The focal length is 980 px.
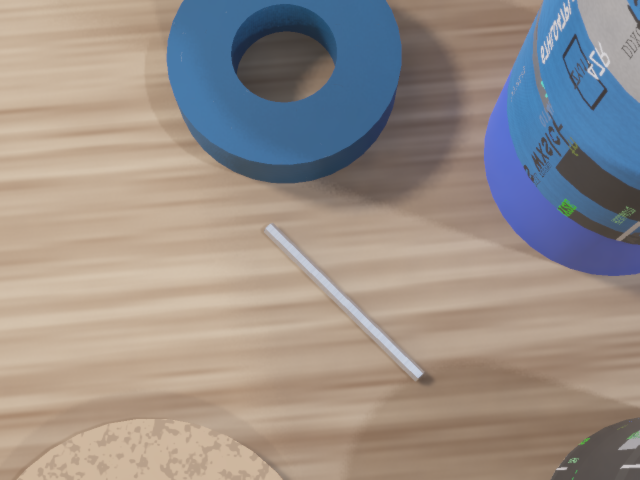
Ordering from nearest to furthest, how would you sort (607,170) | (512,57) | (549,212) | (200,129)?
(607,170) → (549,212) → (200,129) → (512,57)

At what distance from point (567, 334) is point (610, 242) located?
42 mm

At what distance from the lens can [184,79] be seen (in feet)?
0.961

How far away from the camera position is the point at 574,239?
27.2cm

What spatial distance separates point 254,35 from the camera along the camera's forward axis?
312 millimetres

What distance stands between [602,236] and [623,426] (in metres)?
0.051

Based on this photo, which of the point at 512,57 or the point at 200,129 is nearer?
the point at 200,129

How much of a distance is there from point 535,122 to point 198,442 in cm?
13.1

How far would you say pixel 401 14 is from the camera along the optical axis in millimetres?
318

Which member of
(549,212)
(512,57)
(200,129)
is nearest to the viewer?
(549,212)

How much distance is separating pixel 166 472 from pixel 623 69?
0.559ft

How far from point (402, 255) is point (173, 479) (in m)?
0.095

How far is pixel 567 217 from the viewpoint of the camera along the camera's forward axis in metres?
0.261

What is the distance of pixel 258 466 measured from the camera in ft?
0.921

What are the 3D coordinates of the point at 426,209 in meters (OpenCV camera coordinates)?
(0.033, -0.009, 0.303)

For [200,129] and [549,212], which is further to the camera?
[200,129]

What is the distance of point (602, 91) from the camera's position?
0.653 ft

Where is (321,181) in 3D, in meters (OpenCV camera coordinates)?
(0.000, -0.018, 0.305)

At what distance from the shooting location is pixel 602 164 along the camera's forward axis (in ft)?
0.727

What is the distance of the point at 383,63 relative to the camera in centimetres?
29.4

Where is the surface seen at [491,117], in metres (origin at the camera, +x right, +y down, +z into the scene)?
(0.053, -0.038, 0.302)

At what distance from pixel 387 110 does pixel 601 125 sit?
0.316ft
